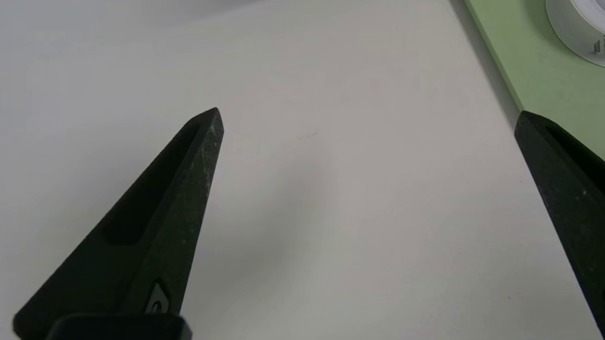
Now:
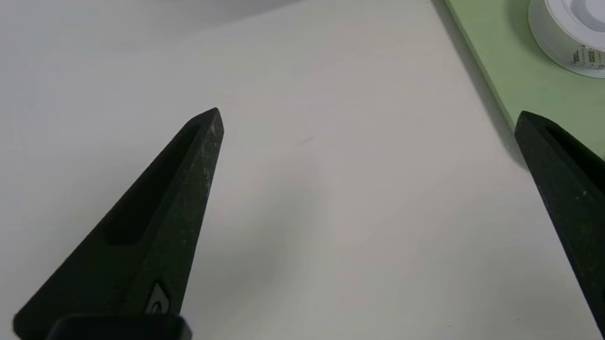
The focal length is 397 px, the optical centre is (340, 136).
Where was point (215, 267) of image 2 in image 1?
[216, 267]
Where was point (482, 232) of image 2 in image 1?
[494, 233]
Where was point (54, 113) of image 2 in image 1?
[47, 105]
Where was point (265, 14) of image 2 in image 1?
[266, 0]
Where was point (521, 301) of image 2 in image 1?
[534, 306]
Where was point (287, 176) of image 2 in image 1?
[290, 173]
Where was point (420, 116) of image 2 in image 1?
[429, 109]
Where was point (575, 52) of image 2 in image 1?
[596, 43]
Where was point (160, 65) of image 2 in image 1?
[156, 55]
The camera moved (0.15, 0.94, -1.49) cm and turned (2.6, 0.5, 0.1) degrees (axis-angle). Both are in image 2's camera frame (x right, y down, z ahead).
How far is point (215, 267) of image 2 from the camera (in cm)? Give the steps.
Match in image 1: (216, 267)
Lens distortion: small
With the camera's turn undone = (216, 267) rotated by (-2.6, -0.5, -0.1) degrees = (210, 288)
Disparity in y = 288 − 267 = 21 px
Pixels from centre = 288 − 136 = 152 px
Depth = (focal length × move down − pixels from centre × move ahead) ÷ disparity = (397 × 0.94 − 152 × (-1.49)) ÷ 21 = (373.18 − (-226.48)) ÷ 21 = 599.66 ÷ 21 = 28.6 cm
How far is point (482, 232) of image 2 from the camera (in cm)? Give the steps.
Match in image 1: (494, 233)
Lens distortion: small
With the camera's turn undone = (494, 233) rotated by (-2.6, -0.5, -0.1) degrees = (492, 252)
Disparity in y = 252 − 232 = 20 px
Pixels from centre = 252 − 136 = 116 px
Depth = (focal length × move down − pixels from centre × move ahead) ÷ disparity = (397 × 0.94 − 116 × (-1.49)) ÷ 20 = (373.18 − (-172.84)) ÷ 20 = 546.02 ÷ 20 = 27.3 cm
